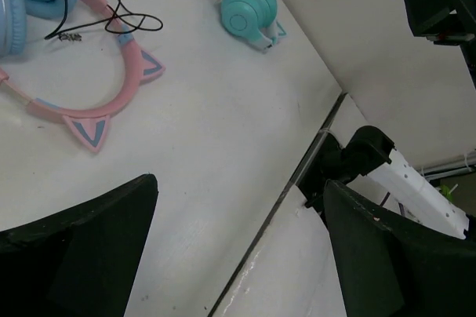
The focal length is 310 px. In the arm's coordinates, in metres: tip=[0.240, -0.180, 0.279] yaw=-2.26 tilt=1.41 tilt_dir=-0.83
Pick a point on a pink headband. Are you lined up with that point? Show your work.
Pink headband: pixel (89, 124)
Where the gripper would land if lowered vertically: (91, 249)
Gap right in the picture ~ -0.039 m
Gap up in the picture ~ 0.130 m
Picture right, in the arm's axes = (cos(yaw), sin(yaw)) = (cos(-2.26), sin(-2.26)) = (-0.636, -0.772)
Picture up, in the arm's axes = (-sin(yaw), cos(yaw)) = (0.772, -0.636)
Move = gap right * picture right + gap up * picture up = -0.039 * (-0.636, -0.772) + 0.130 * (0.772, -0.636) = (0.125, -0.053) m
Target = tip + move = (0.240, -0.180) + (0.125, -0.053) = (0.365, -0.233) m
Distance to move = sqrt(0.125**2 + (-0.053)**2) = 0.136 m
Lined up (within 0.02 m)? 0.136 >= 0.02, so no
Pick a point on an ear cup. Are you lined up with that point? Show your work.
Ear cup: pixel (12, 1)
Where the gripper would land if lowered vertically: (91, 249)
Gap right in the picture ~ -0.138 m
Gap up in the picture ~ 0.200 m
Picture right, in the arm's axes = (cos(yaw), sin(yaw)) = (cos(-2.26), sin(-2.26)) = (-0.636, -0.772)
Picture up, in the arm's axes = (-sin(yaw), cos(yaw)) = (0.772, -0.636)
Move = gap right * picture right + gap up * picture up = -0.138 * (-0.636, -0.772) + 0.200 * (0.772, -0.636) = (0.242, -0.021) m
Target = tip + move = (0.240, -0.180) + (0.242, -0.021) = (0.482, -0.201) m
Distance to move = sqrt(0.242**2 + (-0.021)**2) = 0.243 m
Lined up (within 0.02 m)? 0.243 >= 0.02, so no
